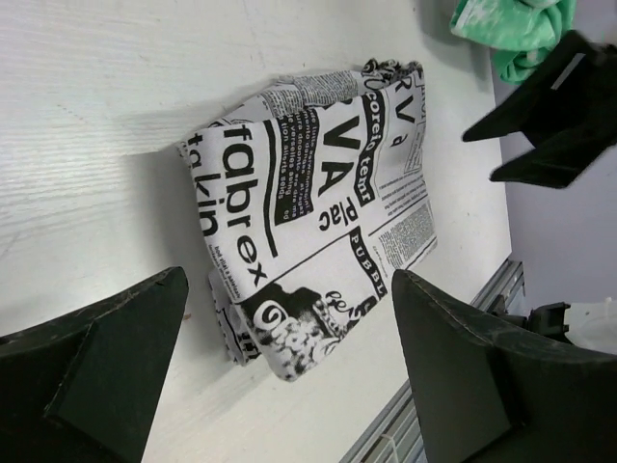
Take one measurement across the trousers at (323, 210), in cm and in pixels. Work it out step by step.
True size ≈ 21.0 cm
Edge pixels: (293, 76), (350, 329)
Apparent size = sqrt((350 - 293)^2 + (329 - 76)^2) = 259 px
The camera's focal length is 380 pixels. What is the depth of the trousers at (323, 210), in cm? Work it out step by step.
Distance = focal length * true size / apparent size = 380 * 21.0 / 259 = 30.8 cm
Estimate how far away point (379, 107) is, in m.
0.331
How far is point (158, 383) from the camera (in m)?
0.124
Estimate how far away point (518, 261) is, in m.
0.921
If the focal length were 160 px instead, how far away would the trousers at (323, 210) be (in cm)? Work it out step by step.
Distance = focal length * true size / apparent size = 160 * 21.0 / 259 = 13.0 cm
